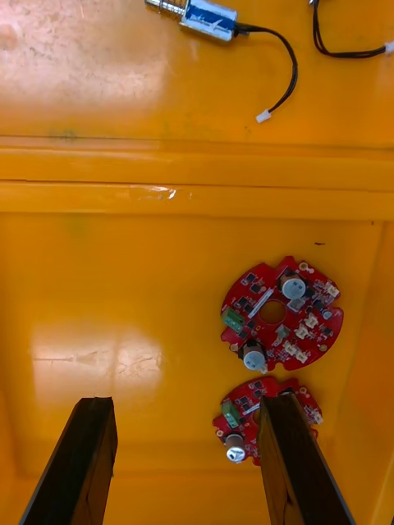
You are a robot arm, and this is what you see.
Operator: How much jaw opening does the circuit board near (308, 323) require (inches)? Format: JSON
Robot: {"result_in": 3.5}
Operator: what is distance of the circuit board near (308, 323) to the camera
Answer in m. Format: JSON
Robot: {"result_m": 0.241}
